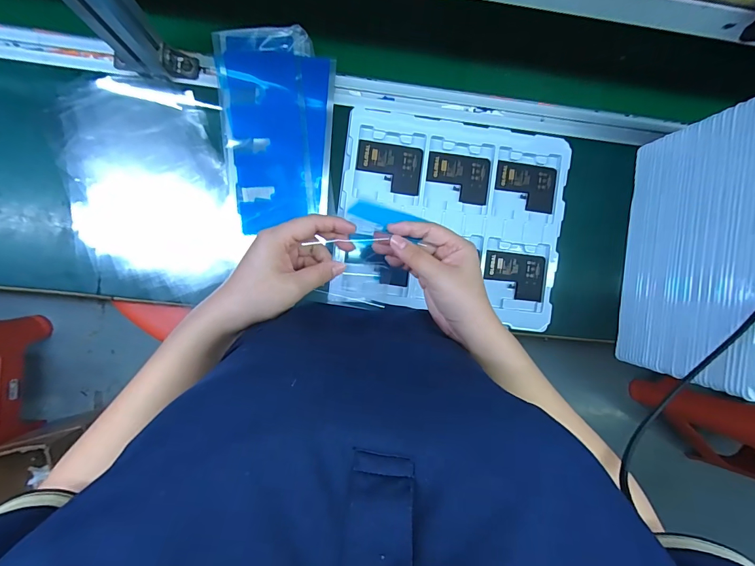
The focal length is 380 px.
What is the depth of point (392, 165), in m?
0.538
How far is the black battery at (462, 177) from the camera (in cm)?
54.9
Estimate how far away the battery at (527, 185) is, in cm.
55.9
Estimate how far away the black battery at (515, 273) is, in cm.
56.3
